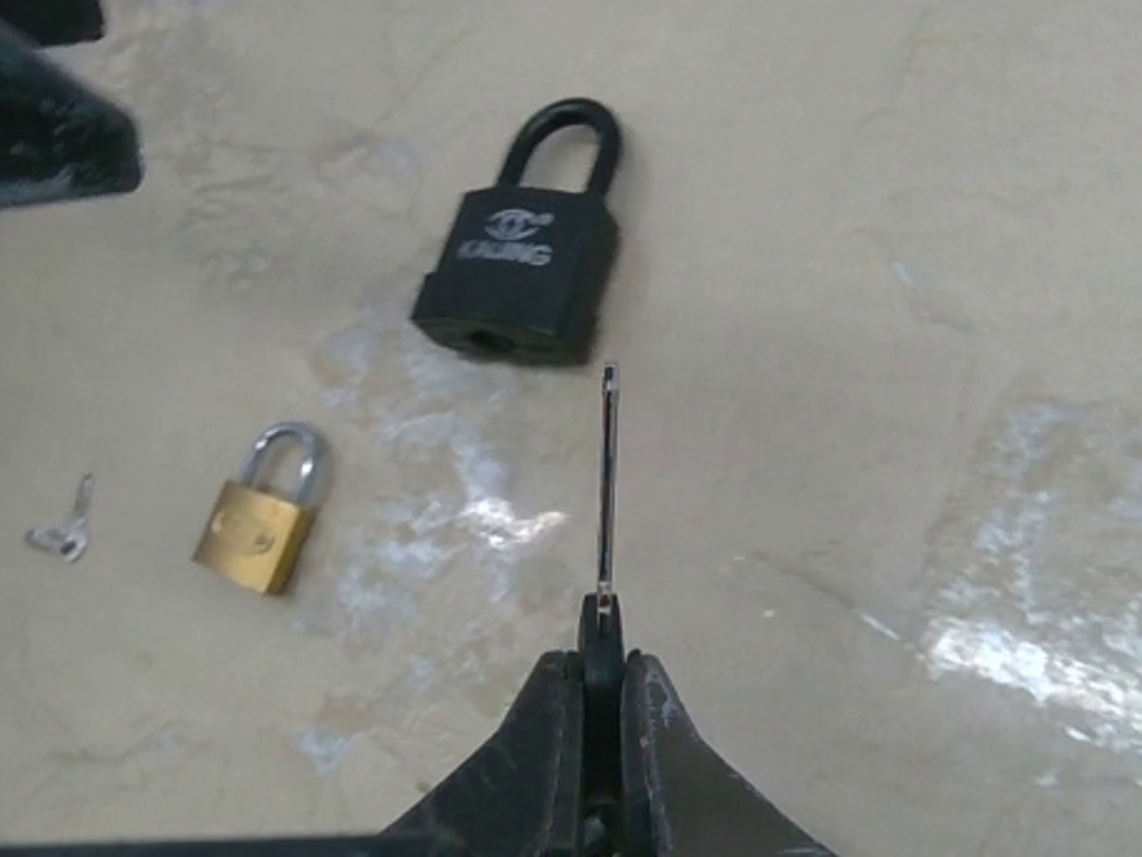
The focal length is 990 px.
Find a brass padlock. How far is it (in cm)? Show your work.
Location: (253, 540)
Endpoints: (236, 581), (301, 424)
Span in pixels = √((301 - 236)² + (581 - 424)²) = 170 px
Actual span ≈ 5.9 cm
Distance from the camera = focal length × actual span / span in pixels = 990 × 5.9 / 170 = 34.4 cm
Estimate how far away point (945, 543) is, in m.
0.253
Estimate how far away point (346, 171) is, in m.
0.367
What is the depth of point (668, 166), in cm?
31.2
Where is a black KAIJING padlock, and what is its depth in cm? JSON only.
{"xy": [513, 291], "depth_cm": 28.9}
